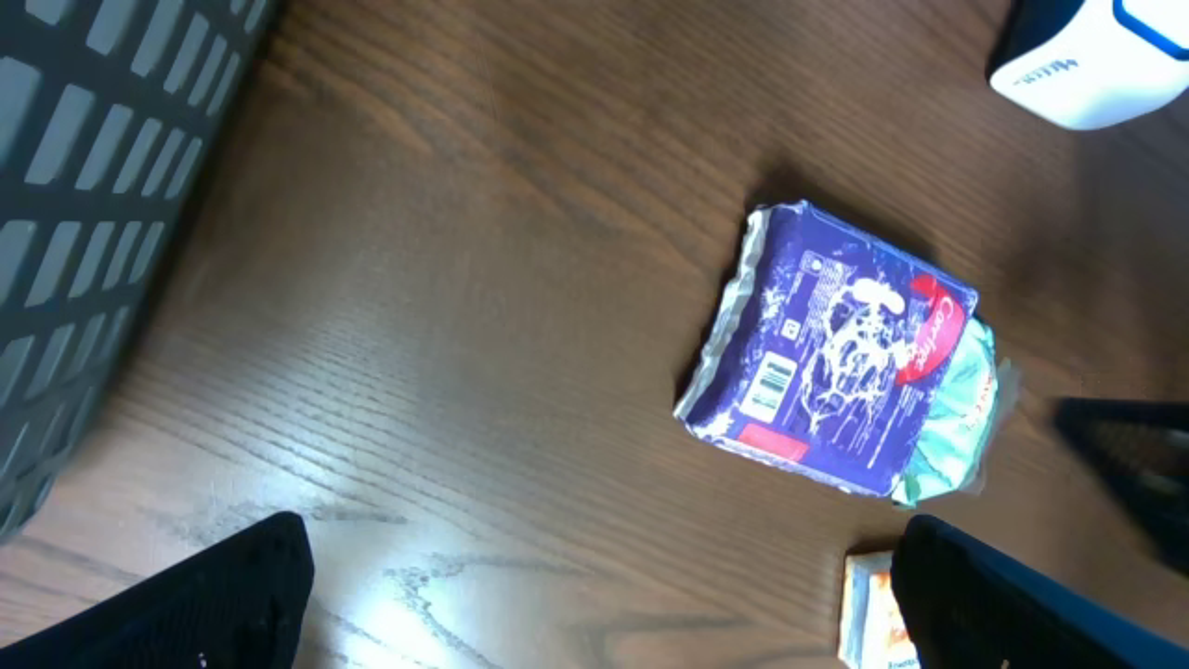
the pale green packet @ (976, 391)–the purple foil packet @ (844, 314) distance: 5 inches
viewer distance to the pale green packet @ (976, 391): 14 inches
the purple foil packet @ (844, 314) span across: 5 inches
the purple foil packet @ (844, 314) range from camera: 12 inches
